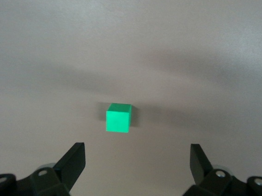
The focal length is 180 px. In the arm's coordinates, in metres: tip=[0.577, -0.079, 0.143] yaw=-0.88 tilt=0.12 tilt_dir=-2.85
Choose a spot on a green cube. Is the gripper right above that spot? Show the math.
Green cube: at (118, 119)
Where the gripper would land: (146, 110)
Gap right in the image ≈ -0.041 m
Gap up in the image ≈ -0.005 m
Image right, in the arm's axes = (cos(yaw), sin(yaw)) = (cos(-0.88), sin(-0.88)) = (0.637, -0.771)
Image up, in the arm's axes = (-sin(yaw), cos(yaw)) = (0.771, 0.637)
Move = gap right · image right + gap up · image up = -0.041 · (0.637, -0.771) + (-0.005) · (0.771, 0.637) = (-0.030, 0.028) m
New position = tip + move = (0.577, -0.079) + (-0.030, 0.028) = (0.547, -0.051) m
Length of the move = √((-0.030)² + 0.028²) = 0.041 m
Lined up (within 0.02 m)? 0.041 ≥ 0.02, so no
